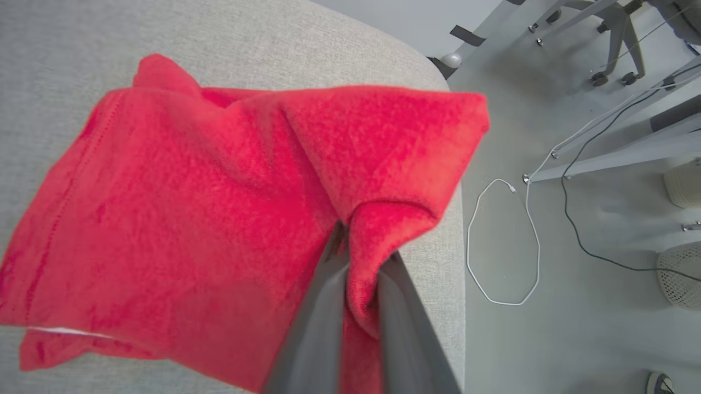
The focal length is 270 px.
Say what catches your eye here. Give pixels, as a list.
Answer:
- looped white cable [501, 241]

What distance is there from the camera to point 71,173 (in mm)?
134

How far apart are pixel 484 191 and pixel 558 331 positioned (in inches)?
22.14

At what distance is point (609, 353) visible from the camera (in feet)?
3.081

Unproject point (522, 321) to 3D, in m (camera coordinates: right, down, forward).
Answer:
(0.583, 0.427, 0.888)

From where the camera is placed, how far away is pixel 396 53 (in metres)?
0.319

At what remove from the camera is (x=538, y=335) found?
35.05 inches

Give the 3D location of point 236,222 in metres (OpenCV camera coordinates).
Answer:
(-0.054, 0.013, 0.128)

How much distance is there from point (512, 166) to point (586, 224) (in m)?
0.440

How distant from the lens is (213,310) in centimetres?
12.9

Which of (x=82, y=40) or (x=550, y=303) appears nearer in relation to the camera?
(x=82, y=40)

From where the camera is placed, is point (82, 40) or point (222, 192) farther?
point (82, 40)

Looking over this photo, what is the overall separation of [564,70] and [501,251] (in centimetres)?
116.1

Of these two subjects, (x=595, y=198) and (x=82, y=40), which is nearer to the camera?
(x=82, y=40)

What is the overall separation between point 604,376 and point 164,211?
1419 mm

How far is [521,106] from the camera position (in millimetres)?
1163

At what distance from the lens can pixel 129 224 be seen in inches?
5.36

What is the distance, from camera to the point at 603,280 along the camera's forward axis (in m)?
1.051
